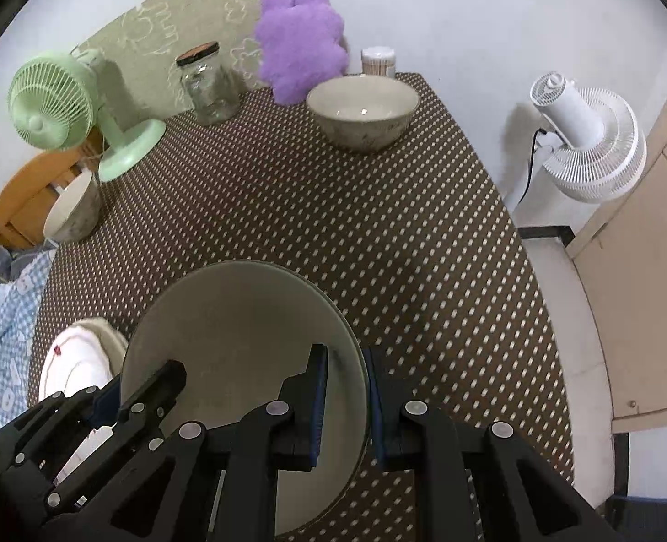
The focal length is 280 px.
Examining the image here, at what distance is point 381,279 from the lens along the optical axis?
237 millimetres

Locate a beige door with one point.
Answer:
(666,224)

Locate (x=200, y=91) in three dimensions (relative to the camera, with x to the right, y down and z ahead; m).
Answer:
(-0.202, -0.271, 0.328)

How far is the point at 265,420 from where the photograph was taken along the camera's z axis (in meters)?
0.07

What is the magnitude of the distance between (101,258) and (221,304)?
1.035 feet

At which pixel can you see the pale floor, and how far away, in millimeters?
(579, 334), 812 millimeters

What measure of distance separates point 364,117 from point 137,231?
32.6 centimetres

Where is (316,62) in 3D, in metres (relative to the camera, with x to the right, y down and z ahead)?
(-0.028, -0.310, 0.334)

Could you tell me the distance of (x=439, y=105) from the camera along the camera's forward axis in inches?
14.50

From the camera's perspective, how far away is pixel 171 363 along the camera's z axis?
126mm

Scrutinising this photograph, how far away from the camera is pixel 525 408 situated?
169 millimetres

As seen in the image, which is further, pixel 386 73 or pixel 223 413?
pixel 386 73

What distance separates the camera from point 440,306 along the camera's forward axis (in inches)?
8.70

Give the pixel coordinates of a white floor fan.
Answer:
[588, 142]

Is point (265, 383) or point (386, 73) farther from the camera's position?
point (386, 73)

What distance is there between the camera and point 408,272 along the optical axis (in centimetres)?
23.8

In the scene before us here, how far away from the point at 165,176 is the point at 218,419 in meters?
0.36

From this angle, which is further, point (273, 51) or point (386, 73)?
point (386, 73)

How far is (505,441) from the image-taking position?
0.179ft

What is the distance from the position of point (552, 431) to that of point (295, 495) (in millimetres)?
212
